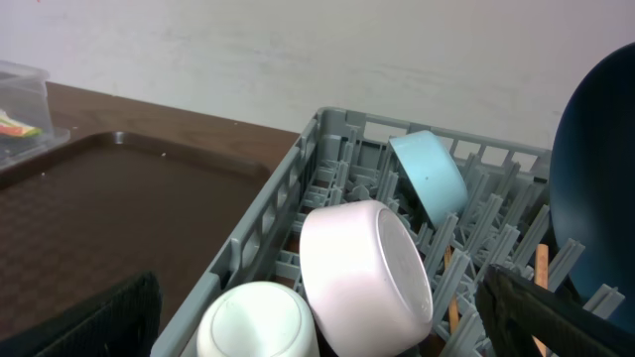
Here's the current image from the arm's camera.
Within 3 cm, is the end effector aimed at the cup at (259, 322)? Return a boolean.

False

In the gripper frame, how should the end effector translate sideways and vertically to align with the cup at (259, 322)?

Left: 28 mm / down: 65 mm.

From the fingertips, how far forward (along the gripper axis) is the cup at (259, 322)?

46 mm.

